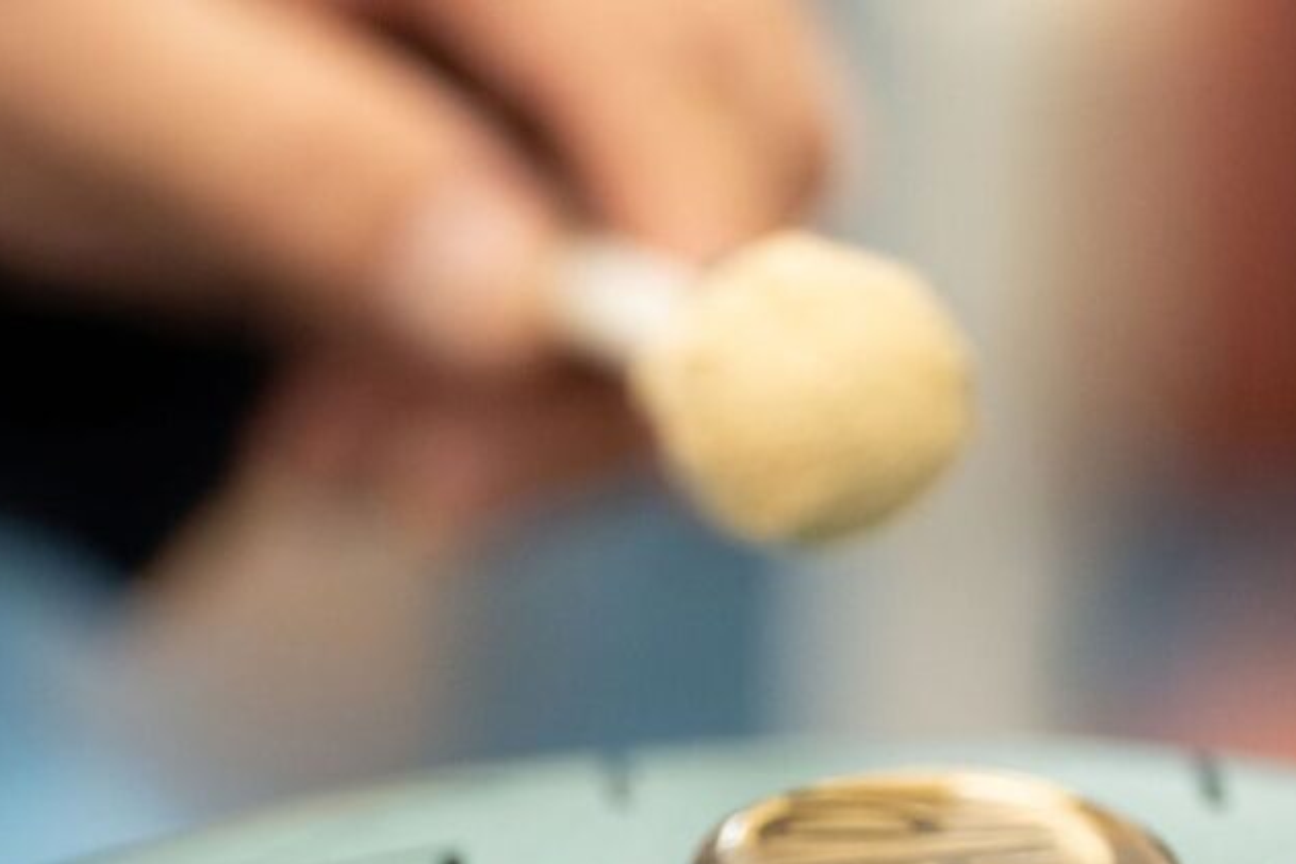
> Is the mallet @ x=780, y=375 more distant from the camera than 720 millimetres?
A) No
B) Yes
A
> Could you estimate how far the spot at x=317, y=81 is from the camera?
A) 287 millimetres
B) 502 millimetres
B
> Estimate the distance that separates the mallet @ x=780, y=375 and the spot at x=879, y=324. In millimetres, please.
10 millimetres
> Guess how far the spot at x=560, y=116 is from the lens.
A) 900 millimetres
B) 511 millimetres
B
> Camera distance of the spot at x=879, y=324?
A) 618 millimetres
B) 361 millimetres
B
